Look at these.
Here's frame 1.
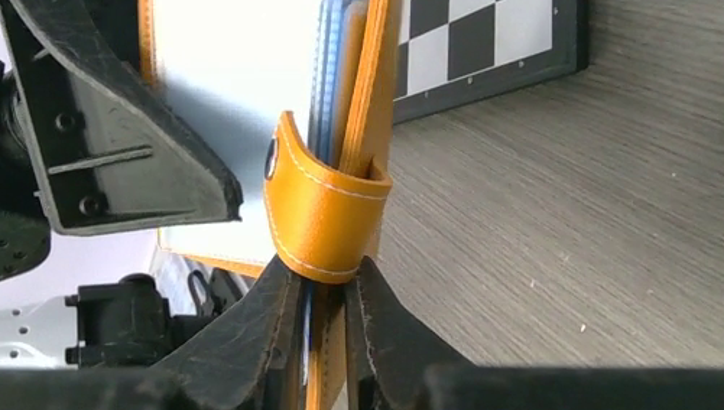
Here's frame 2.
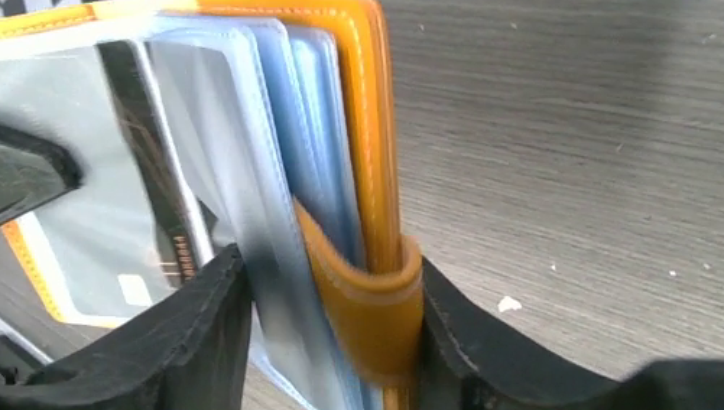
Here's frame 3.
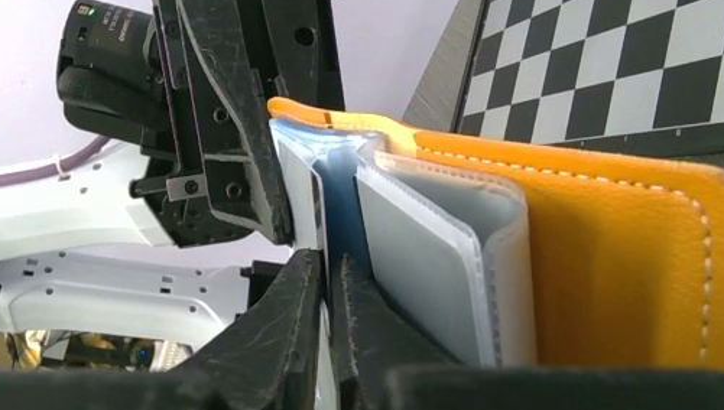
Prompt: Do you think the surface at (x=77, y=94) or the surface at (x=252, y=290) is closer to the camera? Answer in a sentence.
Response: The surface at (x=77, y=94) is closest.

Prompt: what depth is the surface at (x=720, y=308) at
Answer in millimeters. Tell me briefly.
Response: Depth: 75 mm.

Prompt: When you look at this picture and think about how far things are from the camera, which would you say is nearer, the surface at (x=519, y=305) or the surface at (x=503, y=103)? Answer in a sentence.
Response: The surface at (x=519, y=305) is the nearer one.

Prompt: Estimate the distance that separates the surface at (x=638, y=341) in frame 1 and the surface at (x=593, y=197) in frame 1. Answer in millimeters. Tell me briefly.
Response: ~66 mm

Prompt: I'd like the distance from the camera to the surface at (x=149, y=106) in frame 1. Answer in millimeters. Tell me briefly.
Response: Roughly 181 mm.

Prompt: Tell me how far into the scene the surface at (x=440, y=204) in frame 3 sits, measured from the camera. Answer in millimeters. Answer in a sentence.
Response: I'd estimate 102 mm.

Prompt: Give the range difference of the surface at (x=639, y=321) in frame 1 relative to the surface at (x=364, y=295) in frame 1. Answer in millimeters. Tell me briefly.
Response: 155 mm behind.

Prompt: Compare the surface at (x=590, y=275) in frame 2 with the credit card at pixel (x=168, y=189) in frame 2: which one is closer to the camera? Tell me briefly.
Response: Going with the credit card at pixel (x=168, y=189) in frame 2.

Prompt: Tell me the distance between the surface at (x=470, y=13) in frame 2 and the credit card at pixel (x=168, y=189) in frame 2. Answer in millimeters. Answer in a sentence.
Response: They're about 166 mm apart.

